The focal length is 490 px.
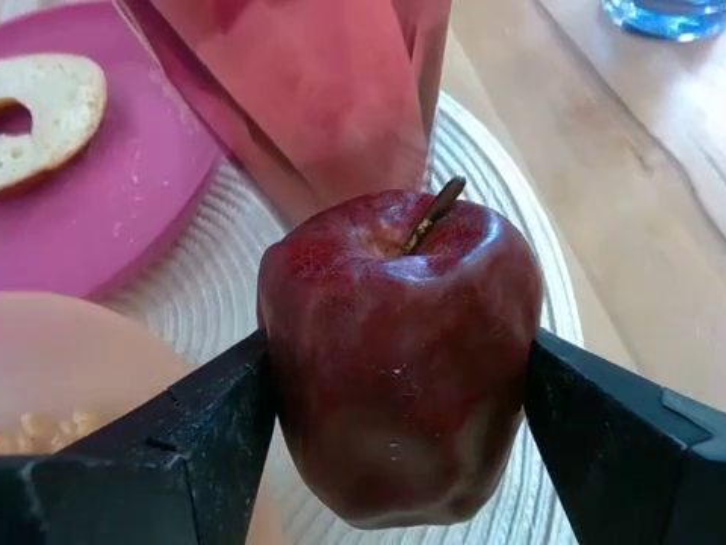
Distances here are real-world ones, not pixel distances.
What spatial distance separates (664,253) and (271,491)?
0.165m

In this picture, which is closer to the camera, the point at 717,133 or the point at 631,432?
the point at 631,432

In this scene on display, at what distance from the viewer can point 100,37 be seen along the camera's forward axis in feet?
0.902

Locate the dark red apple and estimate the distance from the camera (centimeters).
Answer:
(398, 356), 8.1 centimeters

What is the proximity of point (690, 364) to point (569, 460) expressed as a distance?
108 mm

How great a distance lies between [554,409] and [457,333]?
0.024 meters

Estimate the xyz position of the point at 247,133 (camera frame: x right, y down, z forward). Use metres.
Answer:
(-0.028, -0.034, 0.120)

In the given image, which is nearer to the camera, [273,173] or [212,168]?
[273,173]

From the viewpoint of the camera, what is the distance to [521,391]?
0.097 metres

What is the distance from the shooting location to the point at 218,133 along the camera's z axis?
0.415 ft

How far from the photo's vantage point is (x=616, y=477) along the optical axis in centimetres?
7.2

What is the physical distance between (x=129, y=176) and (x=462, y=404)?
0.668 ft

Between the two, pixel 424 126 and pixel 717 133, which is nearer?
pixel 424 126

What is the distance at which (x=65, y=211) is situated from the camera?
8.85 inches

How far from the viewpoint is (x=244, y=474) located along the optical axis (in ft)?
0.265

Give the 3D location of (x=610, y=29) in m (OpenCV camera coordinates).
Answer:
(0.124, -0.122, 0.243)

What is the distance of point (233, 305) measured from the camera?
0.195 m

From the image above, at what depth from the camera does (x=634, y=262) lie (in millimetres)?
182
